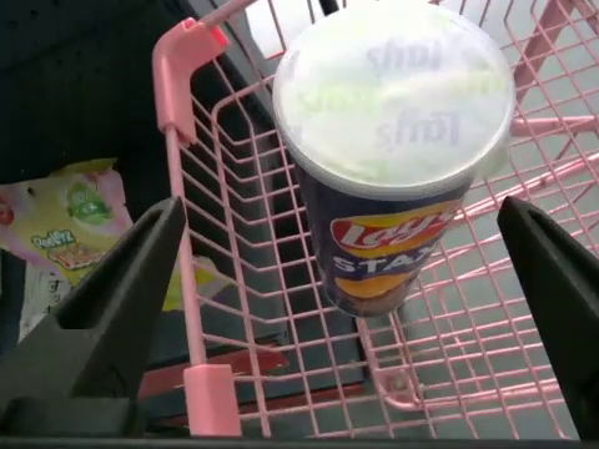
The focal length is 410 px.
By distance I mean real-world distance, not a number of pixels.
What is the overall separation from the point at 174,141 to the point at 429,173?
0.184 meters

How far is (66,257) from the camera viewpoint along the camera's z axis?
14.02 inches

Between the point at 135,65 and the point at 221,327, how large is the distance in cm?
28.7

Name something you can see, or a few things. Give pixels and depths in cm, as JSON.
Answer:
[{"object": "can", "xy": [391, 162], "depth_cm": 10.8}]

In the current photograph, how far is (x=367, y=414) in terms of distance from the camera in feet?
2.740

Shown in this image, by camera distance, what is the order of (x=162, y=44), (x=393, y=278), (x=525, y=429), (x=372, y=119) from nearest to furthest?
1. (x=372, y=119)
2. (x=393, y=278)
3. (x=162, y=44)
4. (x=525, y=429)

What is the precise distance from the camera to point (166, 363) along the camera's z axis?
1.443ft

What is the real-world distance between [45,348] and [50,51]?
424 mm

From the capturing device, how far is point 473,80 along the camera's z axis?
0.113 m

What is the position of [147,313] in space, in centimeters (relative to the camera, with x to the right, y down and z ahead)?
(-3.7, 2.2, 10.0)

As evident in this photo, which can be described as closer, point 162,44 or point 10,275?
point 162,44

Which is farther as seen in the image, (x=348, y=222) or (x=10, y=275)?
(x=10, y=275)

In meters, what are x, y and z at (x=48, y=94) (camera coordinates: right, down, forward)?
(-0.271, -0.141, 0.444)

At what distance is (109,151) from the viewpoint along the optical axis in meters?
0.540

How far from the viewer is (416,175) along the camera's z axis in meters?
0.107

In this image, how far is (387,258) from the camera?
16.6 centimetres

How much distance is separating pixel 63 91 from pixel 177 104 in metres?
0.262

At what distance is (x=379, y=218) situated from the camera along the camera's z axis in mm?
126
